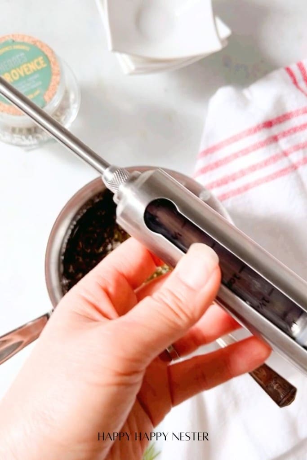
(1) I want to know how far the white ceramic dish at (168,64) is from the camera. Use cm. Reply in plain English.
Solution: Measured from the camera, the white ceramic dish at (168,64) is 54.5 centimetres away.
